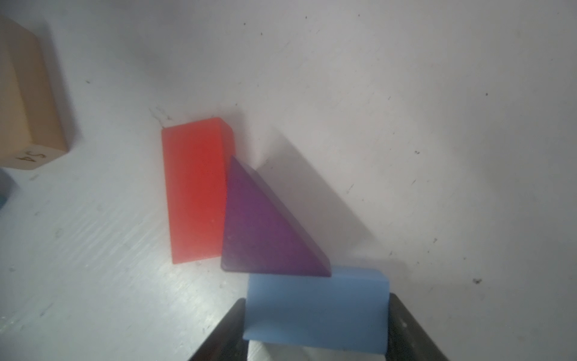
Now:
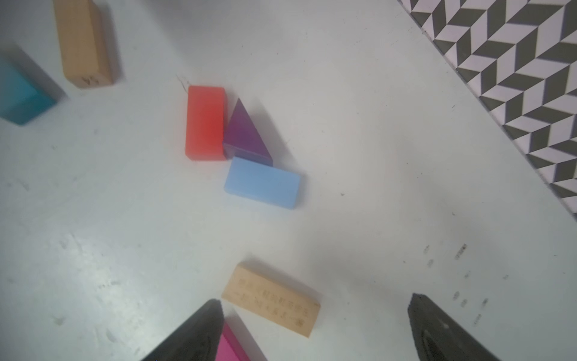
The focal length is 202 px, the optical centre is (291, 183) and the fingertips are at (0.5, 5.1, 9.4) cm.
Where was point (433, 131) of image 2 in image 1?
out of view
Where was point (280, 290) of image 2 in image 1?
out of view
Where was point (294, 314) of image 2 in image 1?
out of view
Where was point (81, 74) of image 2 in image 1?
[12, 154]
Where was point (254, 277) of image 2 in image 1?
out of view
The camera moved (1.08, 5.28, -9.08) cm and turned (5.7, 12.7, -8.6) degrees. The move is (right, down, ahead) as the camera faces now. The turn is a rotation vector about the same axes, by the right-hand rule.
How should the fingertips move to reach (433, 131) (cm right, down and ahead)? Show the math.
In image 1: out of view, so can't triangulate
Depth by eye ≈ 24.4 cm
Right of the camera ≈ 17.2 cm
Down from the camera ≈ -5.9 cm
From the fingertips = (right, down, depth) - fingertips = (17.2, -5.9, 24.4) - (0.5, 5.1, 9.4) = (16.7, -11.0, 15.0) cm
Between the fingers? no
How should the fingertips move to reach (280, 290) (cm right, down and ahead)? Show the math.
In image 1: out of view, so can't triangulate
Depth by eye ≈ 15.6 cm
Right of the camera ≈ -0.8 cm
Down from the camera ≈ 7.7 cm
From the fingertips = (right, down, depth) - fingertips = (-0.8, 7.7, 15.6) - (0.5, 5.1, 9.4) = (-1.3, 2.6, 6.2) cm
Between the fingers? no
